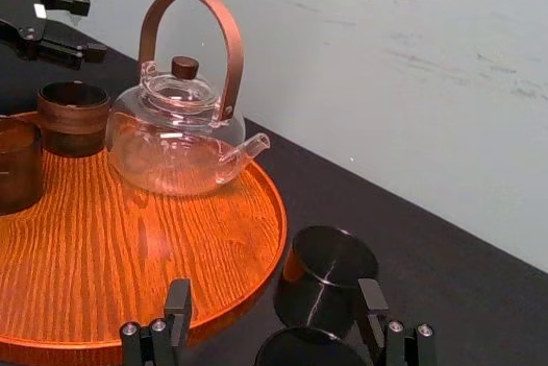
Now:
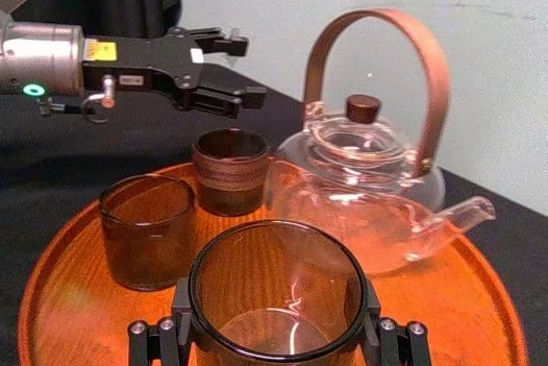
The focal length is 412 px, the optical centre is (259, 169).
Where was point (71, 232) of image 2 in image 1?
out of view
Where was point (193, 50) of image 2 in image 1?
[35, 5]
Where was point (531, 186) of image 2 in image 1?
[316, 136]
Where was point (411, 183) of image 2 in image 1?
[218, 124]
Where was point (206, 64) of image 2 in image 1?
[49, 20]
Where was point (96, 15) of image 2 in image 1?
out of view
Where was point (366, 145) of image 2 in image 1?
[189, 97]
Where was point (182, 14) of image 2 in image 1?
out of view
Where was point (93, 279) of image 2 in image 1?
out of view
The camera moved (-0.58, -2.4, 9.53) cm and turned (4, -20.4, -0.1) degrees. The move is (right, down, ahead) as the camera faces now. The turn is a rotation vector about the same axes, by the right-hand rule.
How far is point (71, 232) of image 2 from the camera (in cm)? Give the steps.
Same point in image 1: out of view, so can't triangulate
Depth: about 33.0 cm
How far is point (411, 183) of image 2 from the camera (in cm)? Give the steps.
Same point in image 1: (218, 124)
Lens distortion: small
With the camera's turn undone = (218, 124) rotated by (-4, 20.4, 0.1) degrees = (367, 152)
Parallax in x = 367 - 411 = -44 px
Pixels from centre = 367 - 259 = 108 px
Depth = (focal length * move right - pixels from centre * move ahead) / parallax = (412 * (-0.58) - 108 * 9.53) / (-44) = (-238.96 - 1029.24) / (-44) = -1268.2 / (-44) = 28.8 cm
